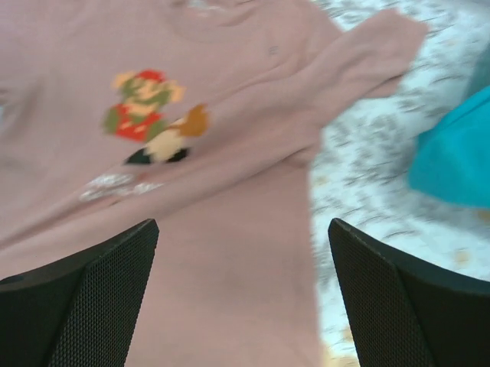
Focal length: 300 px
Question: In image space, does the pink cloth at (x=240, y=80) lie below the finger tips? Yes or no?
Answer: no

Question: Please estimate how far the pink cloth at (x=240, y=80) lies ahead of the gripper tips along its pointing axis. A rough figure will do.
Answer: 0.27 m

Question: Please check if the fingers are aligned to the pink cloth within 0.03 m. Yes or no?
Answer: no

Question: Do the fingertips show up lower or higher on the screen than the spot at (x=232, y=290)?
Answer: higher

